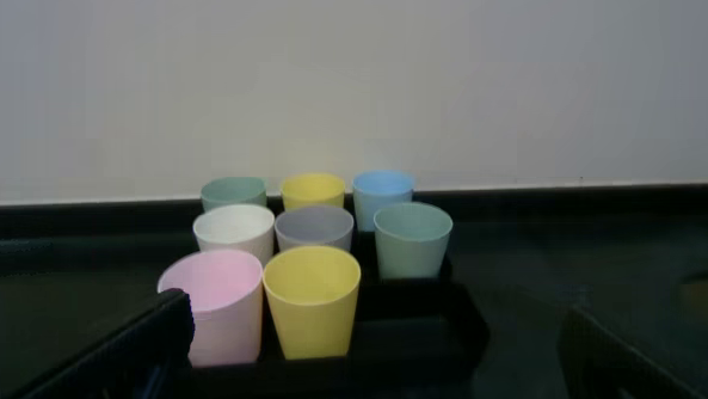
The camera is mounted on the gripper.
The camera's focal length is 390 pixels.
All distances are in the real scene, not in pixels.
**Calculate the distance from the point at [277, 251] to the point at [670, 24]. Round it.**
about 58 centimeters

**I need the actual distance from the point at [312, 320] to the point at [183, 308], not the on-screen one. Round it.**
about 19 centimeters

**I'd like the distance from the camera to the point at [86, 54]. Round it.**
about 45 centimeters

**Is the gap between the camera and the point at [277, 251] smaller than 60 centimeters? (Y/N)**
Y

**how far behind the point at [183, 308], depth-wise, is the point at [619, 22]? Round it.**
about 39 centimeters

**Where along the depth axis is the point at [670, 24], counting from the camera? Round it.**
about 50 centimeters

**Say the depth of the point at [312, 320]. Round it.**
about 28 centimeters

